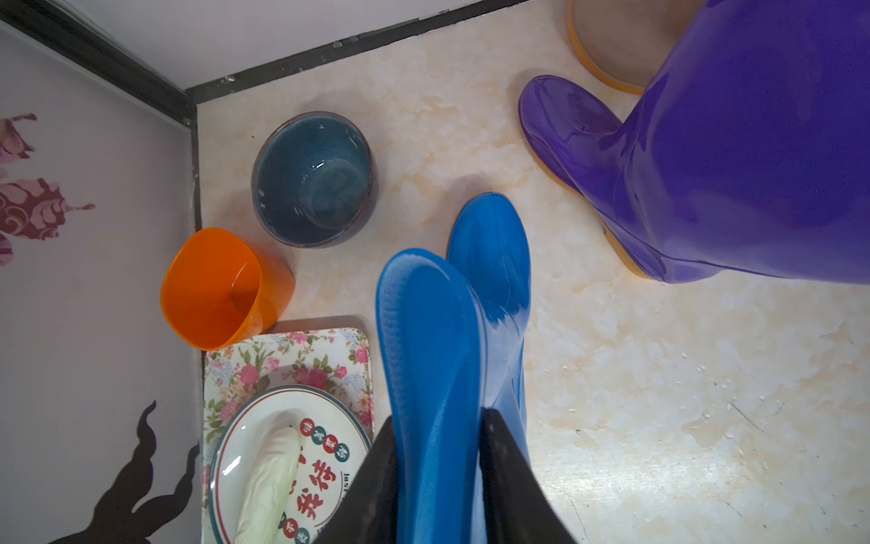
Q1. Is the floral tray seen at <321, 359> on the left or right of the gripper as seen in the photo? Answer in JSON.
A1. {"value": "left"}

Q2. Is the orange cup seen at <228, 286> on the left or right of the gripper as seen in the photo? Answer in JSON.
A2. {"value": "left"}

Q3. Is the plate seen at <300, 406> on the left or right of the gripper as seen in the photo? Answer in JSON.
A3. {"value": "left"}

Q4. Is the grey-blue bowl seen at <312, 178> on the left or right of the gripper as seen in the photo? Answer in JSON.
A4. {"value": "left"}

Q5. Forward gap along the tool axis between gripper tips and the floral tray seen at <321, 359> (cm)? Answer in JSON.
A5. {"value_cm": 21.2}

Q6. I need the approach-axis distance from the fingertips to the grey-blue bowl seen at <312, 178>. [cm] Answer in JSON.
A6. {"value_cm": 31.5}

